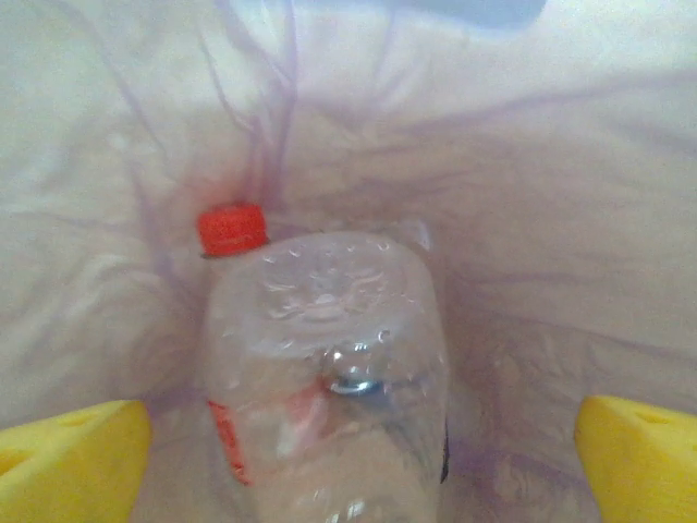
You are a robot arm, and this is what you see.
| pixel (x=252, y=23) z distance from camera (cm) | 12.5 |
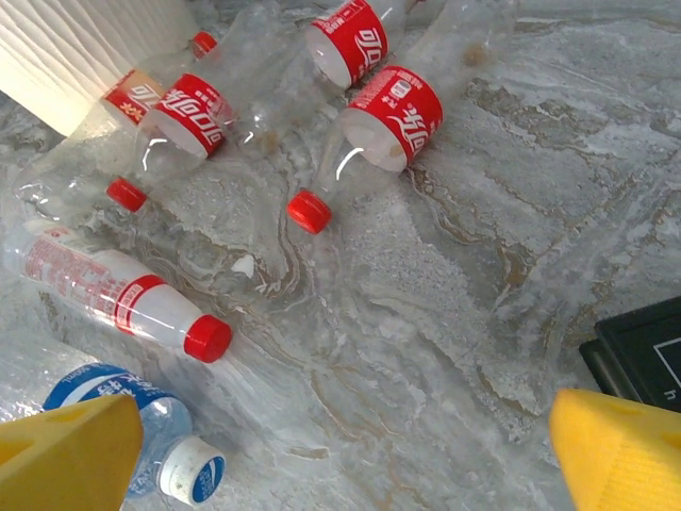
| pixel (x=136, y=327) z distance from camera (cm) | 28.7 |
